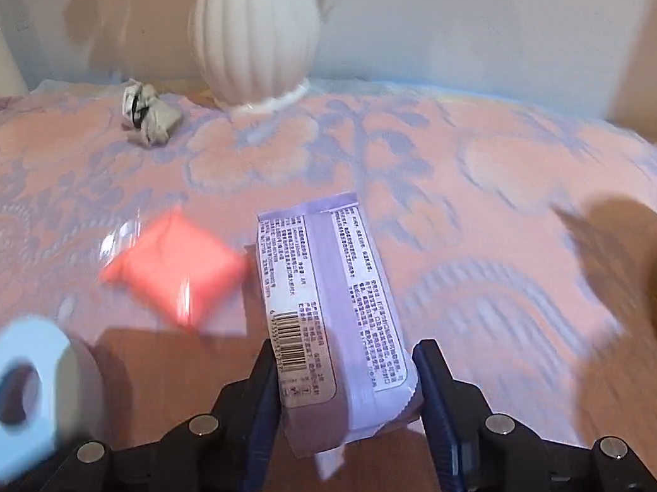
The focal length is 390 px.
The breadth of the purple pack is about 3.7 centimeters.
